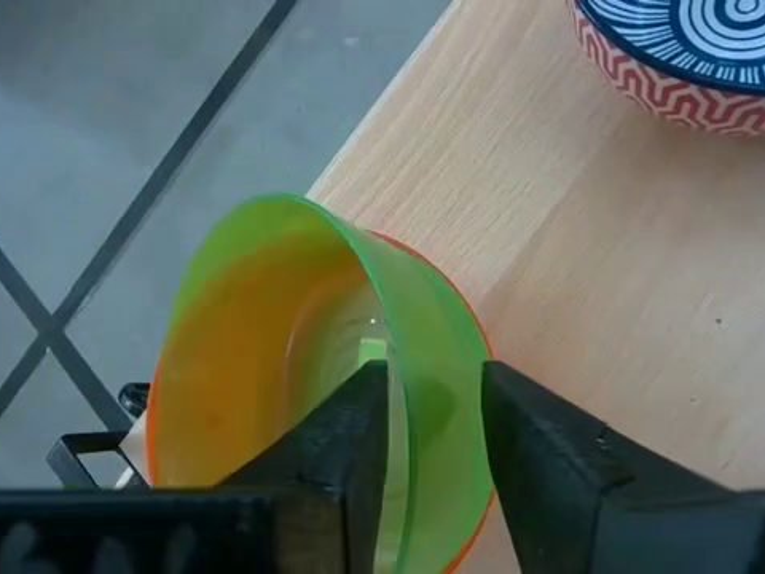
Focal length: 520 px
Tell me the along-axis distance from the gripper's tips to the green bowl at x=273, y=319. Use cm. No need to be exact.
8
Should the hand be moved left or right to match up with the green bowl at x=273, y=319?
left
